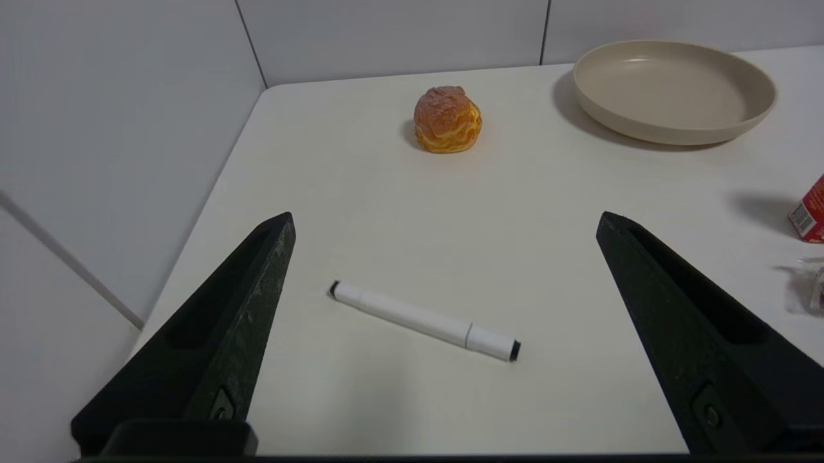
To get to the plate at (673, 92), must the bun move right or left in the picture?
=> right
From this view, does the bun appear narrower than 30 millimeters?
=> nope
